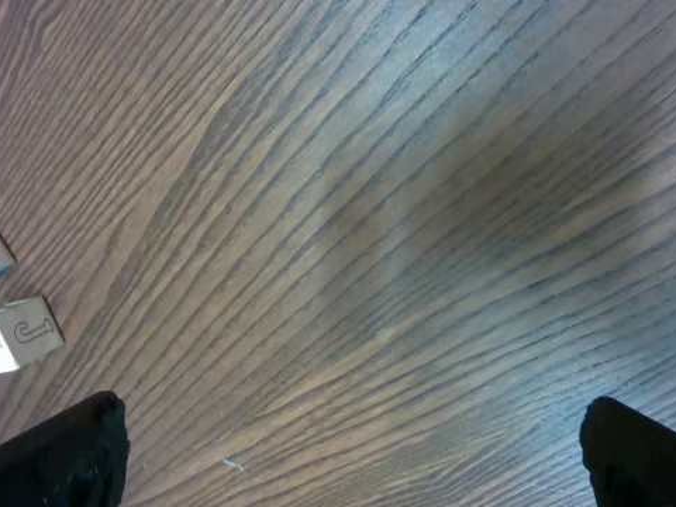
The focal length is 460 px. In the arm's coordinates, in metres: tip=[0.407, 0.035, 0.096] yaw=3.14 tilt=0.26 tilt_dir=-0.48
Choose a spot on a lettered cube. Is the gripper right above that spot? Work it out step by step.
Lettered cube: at (10, 337)
Spot straight below the gripper: (423, 261)
Gap right in the picture ≈ -0.208 m
Gap up in the picture ≈ -0.051 m
Picture right, in the arm's axes = (cos(yaw), sin(yaw)) = (cos(3.14), sin(3.14)) = (-1.000, 0.002)
Picture up, in the arm's axes = (-sin(yaw), cos(yaw)) = (-0.002, -1.000)
Move = gap right × picture right + gap up × picture up = -0.208 × (-1.000, 0.002) + (-0.051) × (-0.002, -1.000) = (0.208, 0.051) m
Goal = tip + move = (0.407, 0.035) + (0.208, 0.051) = (0.615, 0.086) m
Length of the move = √(0.208² + 0.051²) = 0.214 m
Lined up (within 0.02 m)? 0.214 ≥ 0.02, so no
